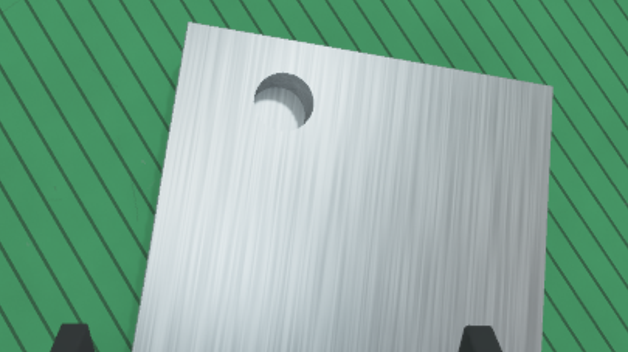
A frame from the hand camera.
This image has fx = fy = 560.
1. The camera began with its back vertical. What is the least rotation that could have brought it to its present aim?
75°
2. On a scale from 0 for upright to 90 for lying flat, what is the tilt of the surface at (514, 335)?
90°
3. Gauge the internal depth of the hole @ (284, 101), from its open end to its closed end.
1.8 cm
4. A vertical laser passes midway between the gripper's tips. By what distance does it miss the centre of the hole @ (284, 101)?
8.0 cm
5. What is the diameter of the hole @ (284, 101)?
2.2 cm
